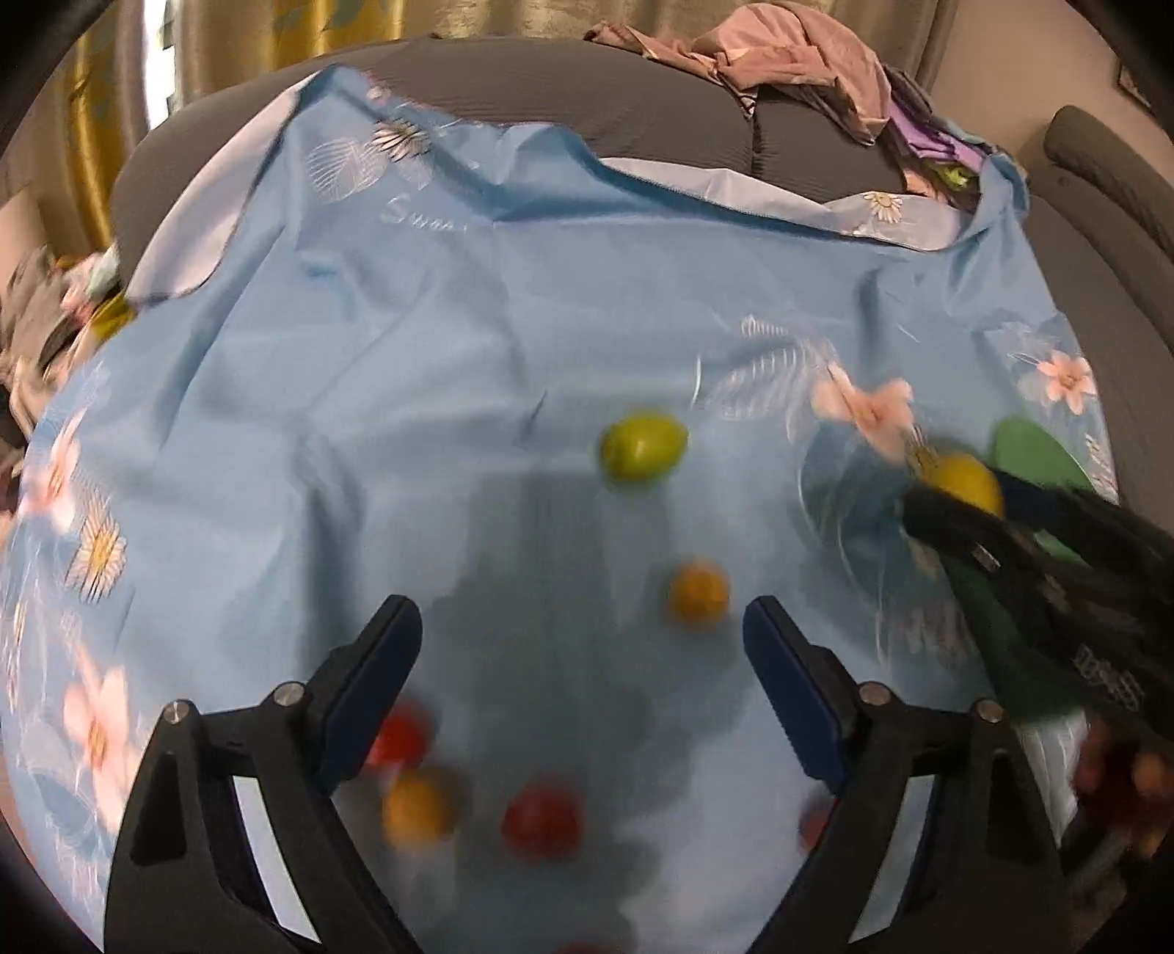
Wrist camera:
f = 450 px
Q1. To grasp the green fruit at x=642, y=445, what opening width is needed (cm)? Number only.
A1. 4.2

